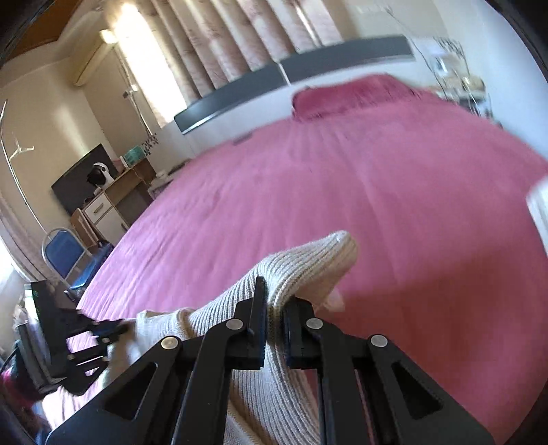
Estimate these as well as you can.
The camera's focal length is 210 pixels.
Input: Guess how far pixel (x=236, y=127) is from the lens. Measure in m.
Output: 1.42
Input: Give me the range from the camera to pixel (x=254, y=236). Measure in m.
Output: 0.40
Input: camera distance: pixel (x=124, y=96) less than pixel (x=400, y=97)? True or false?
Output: false
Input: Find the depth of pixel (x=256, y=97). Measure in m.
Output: 1.25
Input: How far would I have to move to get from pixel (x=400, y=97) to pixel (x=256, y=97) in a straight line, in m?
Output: 0.92
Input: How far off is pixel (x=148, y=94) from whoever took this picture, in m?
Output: 1.42
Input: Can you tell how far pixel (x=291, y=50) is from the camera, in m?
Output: 1.02
